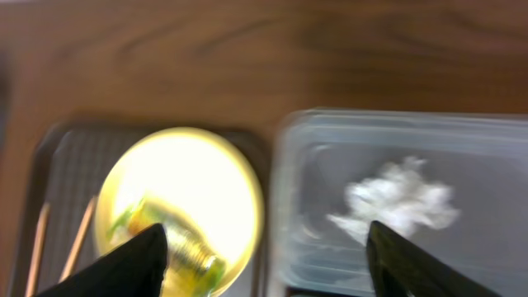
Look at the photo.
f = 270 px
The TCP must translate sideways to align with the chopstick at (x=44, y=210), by 27.0 centimetres left.
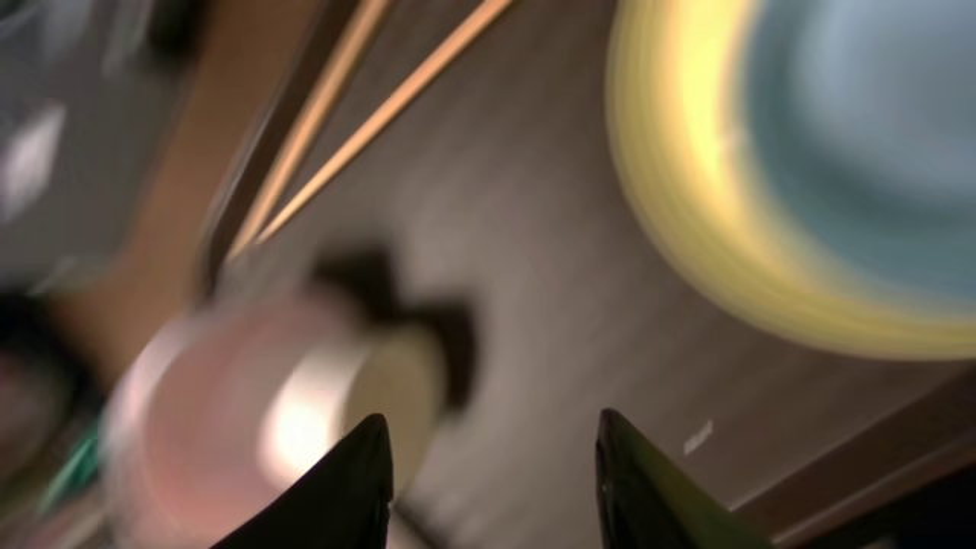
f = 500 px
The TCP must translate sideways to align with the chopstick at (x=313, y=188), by 9.1 centimetres left.
